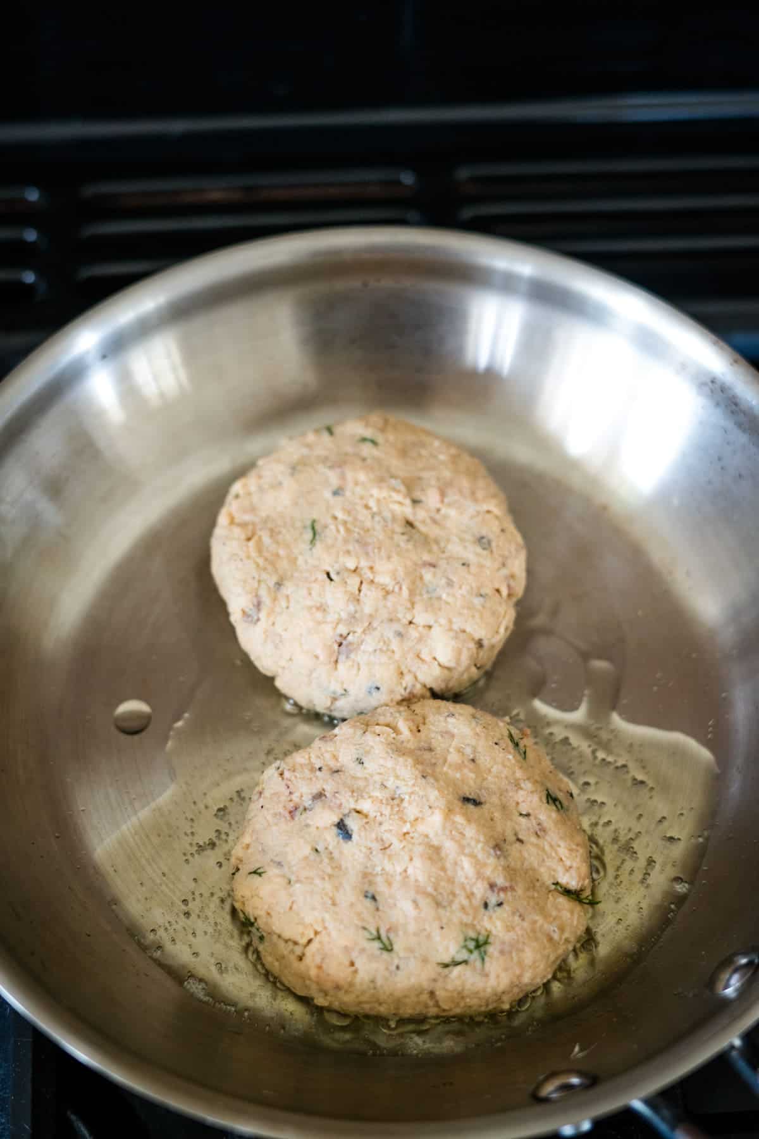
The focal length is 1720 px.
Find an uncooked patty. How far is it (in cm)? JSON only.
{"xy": [413, 865], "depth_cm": 49.7}
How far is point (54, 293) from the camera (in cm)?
65.2
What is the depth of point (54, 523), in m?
0.591
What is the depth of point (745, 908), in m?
0.520
